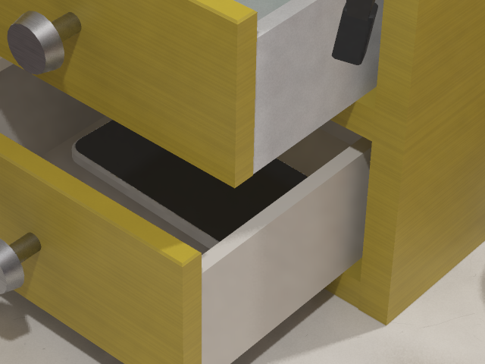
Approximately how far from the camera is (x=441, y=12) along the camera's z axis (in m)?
0.70

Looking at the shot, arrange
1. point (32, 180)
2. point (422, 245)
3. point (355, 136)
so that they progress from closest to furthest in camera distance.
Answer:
point (32, 180) < point (422, 245) < point (355, 136)

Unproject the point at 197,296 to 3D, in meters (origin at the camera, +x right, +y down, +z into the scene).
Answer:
(-0.020, 0.049, 0.699)

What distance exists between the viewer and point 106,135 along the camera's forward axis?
870 mm

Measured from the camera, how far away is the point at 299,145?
0.88 m

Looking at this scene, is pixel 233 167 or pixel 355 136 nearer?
pixel 233 167

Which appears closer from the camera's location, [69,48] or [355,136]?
[69,48]

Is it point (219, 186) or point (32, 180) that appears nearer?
point (32, 180)

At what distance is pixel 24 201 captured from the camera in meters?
0.74

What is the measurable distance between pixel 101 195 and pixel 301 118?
0.310ft

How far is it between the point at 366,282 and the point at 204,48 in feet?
0.63

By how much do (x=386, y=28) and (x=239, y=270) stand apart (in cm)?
12.5

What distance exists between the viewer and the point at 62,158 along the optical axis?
867 mm

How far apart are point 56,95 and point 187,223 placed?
10.6cm

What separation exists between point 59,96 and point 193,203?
9.7 centimetres

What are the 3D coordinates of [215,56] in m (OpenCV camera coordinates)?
(-0.011, -0.051, 0.651)

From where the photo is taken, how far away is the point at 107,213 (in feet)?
2.31

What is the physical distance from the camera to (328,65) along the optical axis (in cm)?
70.5

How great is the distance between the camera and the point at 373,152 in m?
0.75

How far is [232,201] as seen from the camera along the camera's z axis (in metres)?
0.83

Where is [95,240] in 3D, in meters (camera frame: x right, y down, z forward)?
(-0.065, 0.026, 0.715)

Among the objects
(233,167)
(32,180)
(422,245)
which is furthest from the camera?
(422,245)

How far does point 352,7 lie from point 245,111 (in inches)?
10.43
